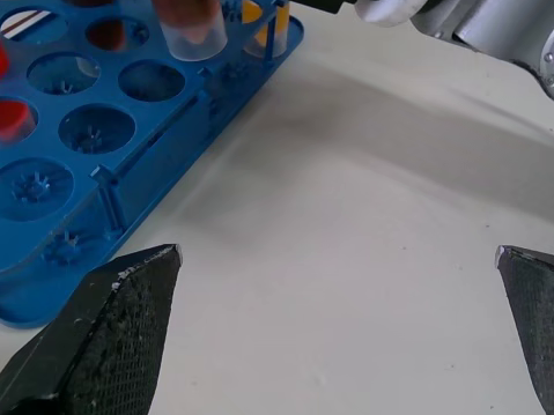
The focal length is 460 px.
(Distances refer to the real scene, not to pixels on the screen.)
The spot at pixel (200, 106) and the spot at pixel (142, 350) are 15.7 centimeters apart.
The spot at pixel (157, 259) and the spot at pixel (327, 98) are 21.5 centimeters apart.
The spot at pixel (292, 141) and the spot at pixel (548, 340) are 19.2 centimeters apart.
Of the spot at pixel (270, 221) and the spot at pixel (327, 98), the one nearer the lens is the spot at pixel (270, 221).
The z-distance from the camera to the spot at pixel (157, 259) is 8.8 centimeters.
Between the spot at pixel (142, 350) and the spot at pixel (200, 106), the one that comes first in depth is the spot at pixel (142, 350).
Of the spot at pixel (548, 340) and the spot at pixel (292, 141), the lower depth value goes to the spot at pixel (548, 340).
